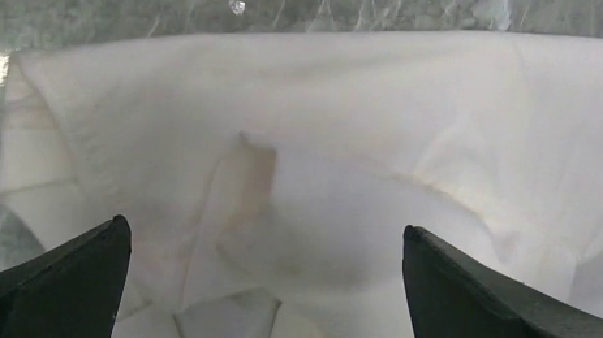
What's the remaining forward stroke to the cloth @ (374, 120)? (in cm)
9.1 cm

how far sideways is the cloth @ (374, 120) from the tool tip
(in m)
Right: 0.047 m

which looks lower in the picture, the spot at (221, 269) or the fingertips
The spot at (221, 269)

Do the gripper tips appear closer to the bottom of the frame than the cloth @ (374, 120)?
Yes

